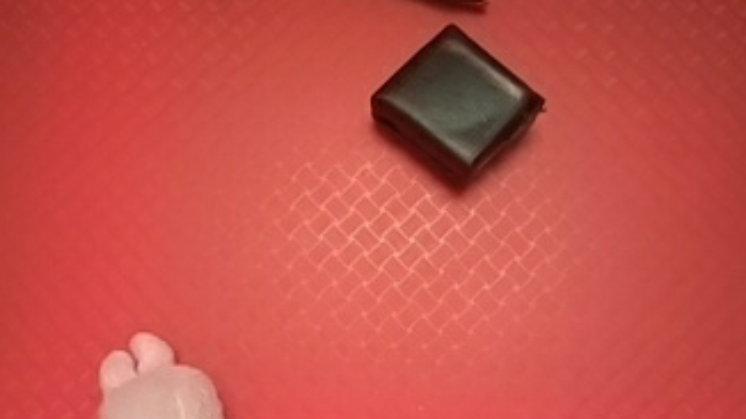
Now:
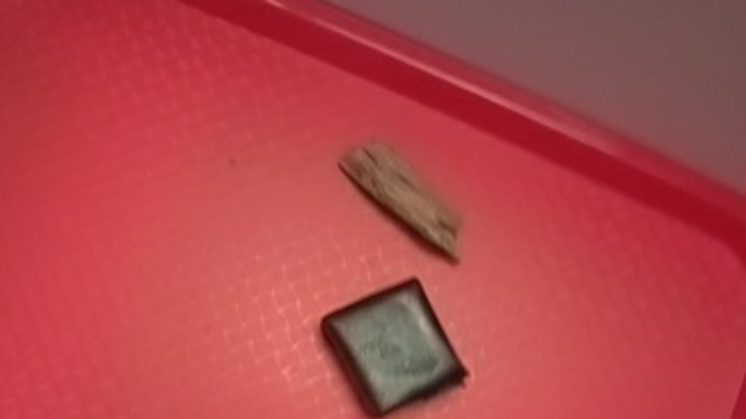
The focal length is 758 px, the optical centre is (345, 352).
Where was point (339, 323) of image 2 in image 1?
[392, 96]
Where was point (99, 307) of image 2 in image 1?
[145, 191]
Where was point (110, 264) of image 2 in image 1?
[140, 145]
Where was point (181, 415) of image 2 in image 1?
[268, 263]
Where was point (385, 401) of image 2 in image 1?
[470, 157]
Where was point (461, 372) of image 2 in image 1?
[536, 99]
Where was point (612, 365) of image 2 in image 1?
[686, 52]
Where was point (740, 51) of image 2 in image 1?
out of view
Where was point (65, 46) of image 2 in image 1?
out of view
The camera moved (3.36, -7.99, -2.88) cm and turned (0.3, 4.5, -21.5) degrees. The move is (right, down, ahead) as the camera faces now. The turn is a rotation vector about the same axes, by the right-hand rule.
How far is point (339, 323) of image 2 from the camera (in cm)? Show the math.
Same point in image 1: (392, 96)
Lens distortion: small
With the camera's turn undone = (392, 96) rotated by (-0.3, -4.5, 21.5) degrees = (423, 126)
Disparity in y = 126 - 323 = -197 px
Pixels from centre = 126 - 352 = -226 px
Depth = (focal length * move down - pixels from centre * move ahead) / disparity = (758 * (-7.99) - (-226) * (-2.88)) / (-197) = (-6056.42 - 650.88) / (-197) = -6707.3 / (-197) = 34.0 cm
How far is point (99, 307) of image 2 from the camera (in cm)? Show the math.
Same point in image 1: (145, 191)
Lens distortion: small
With the camera's turn undone = (145, 191) rotated by (-0.3, -4.5, 21.5) degrees = (156, 117)
Disparity in y = 117 - 307 = -190 px
Pixels from centre = 117 - 352 = -235 px
Depth = (focal length * move down - pixels from centre * move ahead) / disparity = (758 * (-7.99) - (-235) * (-2.88)) / (-190) = (-6056.42 - 676.8) / (-190) = -6733.22 / (-190) = 35.4 cm
